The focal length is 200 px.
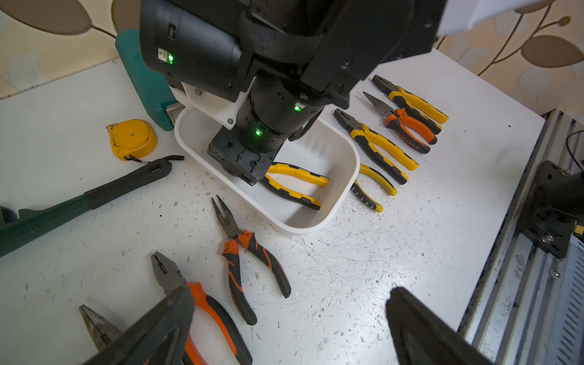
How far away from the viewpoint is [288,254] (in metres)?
0.283

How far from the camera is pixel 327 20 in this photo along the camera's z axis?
10.0 centimetres

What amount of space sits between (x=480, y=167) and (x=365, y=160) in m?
0.236

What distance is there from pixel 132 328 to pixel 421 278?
13.31 inches

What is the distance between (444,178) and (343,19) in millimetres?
385

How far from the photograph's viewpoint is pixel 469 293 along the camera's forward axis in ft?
0.954

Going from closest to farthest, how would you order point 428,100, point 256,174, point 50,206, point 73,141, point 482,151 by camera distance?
point 256,174 → point 50,206 → point 73,141 → point 482,151 → point 428,100

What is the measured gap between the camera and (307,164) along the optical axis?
1.139 ft

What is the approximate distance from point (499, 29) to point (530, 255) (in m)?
0.525

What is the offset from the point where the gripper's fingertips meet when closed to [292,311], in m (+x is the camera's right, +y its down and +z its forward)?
(0.001, 0.103, 0.159)

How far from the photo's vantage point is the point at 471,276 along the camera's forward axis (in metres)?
0.301

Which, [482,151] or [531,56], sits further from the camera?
[531,56]

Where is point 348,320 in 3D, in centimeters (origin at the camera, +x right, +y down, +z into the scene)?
(7.2, 16.6, 25.7)

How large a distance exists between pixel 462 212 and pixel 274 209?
0.322m

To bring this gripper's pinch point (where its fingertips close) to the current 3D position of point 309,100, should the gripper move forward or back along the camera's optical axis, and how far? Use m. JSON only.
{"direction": "forward", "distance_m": 0.052}

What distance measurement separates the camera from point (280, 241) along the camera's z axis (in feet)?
0.950

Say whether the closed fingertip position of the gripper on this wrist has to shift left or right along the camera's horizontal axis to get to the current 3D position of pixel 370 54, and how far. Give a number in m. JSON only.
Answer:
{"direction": "right", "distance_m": 0.042}

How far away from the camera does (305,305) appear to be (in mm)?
259

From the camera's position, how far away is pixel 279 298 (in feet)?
0.851

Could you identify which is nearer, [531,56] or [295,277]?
[295,277]

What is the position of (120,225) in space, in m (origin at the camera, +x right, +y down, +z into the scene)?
(-0.228, 0.056, 0.271)

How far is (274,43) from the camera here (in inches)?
4.60

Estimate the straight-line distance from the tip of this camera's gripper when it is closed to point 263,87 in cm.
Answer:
13.4

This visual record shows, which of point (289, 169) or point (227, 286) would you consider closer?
point (227, 286)

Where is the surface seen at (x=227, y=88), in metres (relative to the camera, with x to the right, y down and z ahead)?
(-0.045, -0.061, 0.144)

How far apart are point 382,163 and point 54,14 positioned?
1.940 feet

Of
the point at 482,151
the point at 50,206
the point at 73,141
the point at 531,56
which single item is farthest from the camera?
the point at 531,56
